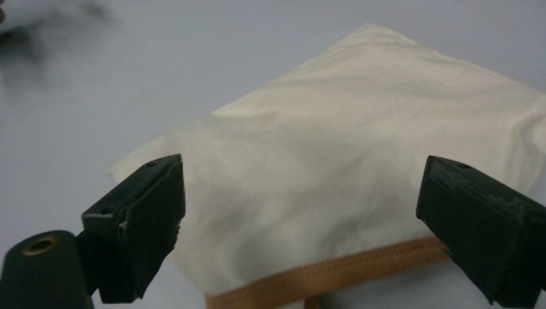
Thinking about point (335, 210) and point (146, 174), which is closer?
point (146, 174)

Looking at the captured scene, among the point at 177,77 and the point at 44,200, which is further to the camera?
the point at 177,77

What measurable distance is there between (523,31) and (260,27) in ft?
0.701

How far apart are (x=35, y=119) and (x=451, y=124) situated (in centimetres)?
31.4

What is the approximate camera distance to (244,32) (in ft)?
0.864

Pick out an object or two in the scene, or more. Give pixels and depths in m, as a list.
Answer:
- fabric (361,168): 0.165 m
- orange hem (335,273): 0.125 m

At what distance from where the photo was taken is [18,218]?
0.175 m

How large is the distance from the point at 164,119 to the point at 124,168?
0.046 meters

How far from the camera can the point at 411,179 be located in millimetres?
158

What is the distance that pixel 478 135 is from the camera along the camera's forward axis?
16.8 cm

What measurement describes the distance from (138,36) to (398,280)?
1.003 feet

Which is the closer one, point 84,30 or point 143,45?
point 143,45

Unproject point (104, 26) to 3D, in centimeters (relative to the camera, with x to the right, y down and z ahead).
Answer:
(-18.6, -14.2, 30.9)

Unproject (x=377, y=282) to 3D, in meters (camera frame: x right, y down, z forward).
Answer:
(0.049, 0.060, 0.131)

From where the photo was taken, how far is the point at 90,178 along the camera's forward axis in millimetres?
186

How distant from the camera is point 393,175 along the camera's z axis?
16.0 centimetres

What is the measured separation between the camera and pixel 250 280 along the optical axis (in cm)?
13.1

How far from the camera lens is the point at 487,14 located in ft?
0.772
